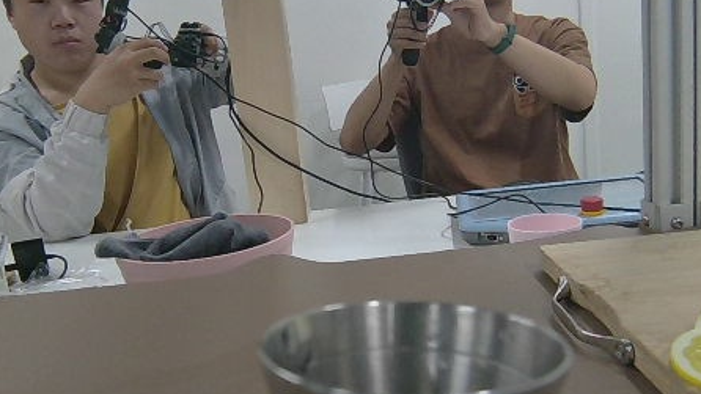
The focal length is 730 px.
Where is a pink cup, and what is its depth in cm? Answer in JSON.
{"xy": [535, 220], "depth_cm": 79.3}
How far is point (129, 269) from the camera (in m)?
0.726
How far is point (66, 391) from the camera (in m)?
0.431
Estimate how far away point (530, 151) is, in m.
1.643
